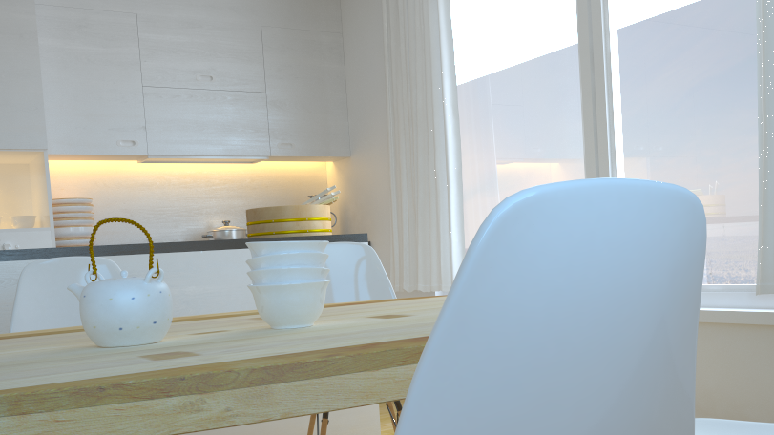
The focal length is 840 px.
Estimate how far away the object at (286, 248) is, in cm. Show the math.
Endpoints: (246, 245), (328, 244)
Actual size ~ 15.0 cm
Apparent size = sqrt((328 - 246)**2 + (245 - 244)**2) = 82 px
Depth = focal length * actual size / apparent size = 840 * 15.0 / 82 = 153.7 cm
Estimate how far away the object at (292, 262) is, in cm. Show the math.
Endpoints: (246, 262), (327, 259)
Actual size ~ 14.8 cm
Apparent size = sqrt((327 - 246)**2 + (262 - 259)**2) = 81 px
Depth = focal length * actual size / apparent size = 840 * 14.8 / 81 = 153.5 cm
